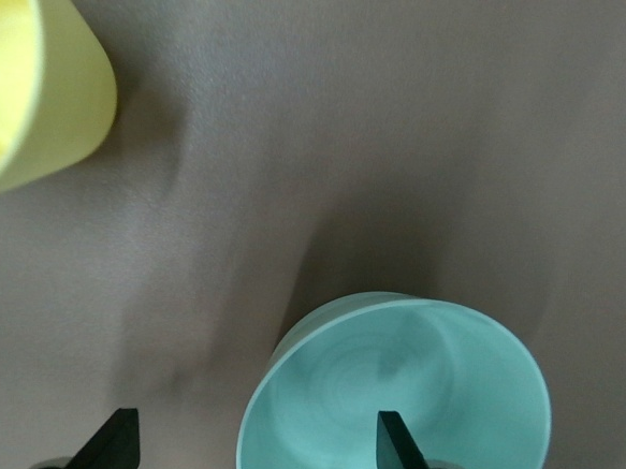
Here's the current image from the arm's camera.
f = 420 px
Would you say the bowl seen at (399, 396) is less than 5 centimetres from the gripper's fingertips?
no
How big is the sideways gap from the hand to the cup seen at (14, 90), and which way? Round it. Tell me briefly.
About 8 centimetres to the left, I think.
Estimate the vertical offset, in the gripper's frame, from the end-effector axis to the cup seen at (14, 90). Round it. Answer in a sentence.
I'd say 12 centimetres up.
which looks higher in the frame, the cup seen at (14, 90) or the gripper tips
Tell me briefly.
In the frame, the cup seen at (14, 90) appears higher than the gripper tips.
